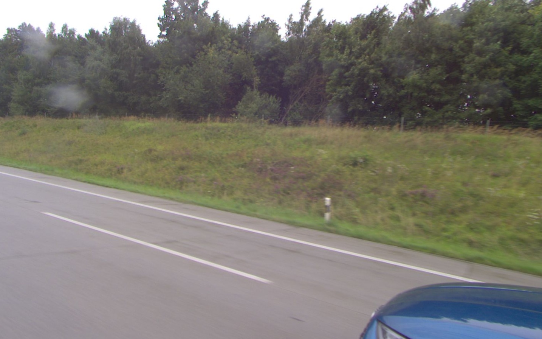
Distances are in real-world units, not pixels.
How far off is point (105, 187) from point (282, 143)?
38.2 ft

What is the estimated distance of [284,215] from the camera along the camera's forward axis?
13.5 meters

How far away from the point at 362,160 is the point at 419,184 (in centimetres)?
346

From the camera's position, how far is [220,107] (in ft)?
162

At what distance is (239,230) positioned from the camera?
986 cm

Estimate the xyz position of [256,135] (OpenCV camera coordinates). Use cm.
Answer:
(-102, -239, 2715)

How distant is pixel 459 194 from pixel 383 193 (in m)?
3.13

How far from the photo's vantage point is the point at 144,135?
31.8 m

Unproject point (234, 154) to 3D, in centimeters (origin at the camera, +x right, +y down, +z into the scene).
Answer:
(-233, -90, 2390)

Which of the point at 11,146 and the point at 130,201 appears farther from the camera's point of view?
the point at 11,146

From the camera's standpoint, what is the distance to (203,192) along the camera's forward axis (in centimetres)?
1952

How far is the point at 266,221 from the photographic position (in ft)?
41.0

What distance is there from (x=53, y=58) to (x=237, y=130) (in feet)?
151

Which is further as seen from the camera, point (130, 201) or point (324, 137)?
point (324, 137)

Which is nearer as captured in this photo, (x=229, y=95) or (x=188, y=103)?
(x=188, y=103)

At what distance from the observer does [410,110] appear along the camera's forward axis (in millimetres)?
33238

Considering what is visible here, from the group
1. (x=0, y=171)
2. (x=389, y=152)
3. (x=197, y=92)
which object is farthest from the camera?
(x=197, y=92)

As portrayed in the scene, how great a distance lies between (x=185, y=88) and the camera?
144 feet

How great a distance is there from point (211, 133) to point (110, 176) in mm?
8465

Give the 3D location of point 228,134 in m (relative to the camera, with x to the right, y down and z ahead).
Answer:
(-3.18, -2.48, 27.97)

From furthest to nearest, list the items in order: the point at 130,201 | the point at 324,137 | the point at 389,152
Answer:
the point at 324,137 > the point at 389,152 > the point at 130,201

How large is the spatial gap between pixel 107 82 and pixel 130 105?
4305 mm

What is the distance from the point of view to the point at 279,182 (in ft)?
64.6
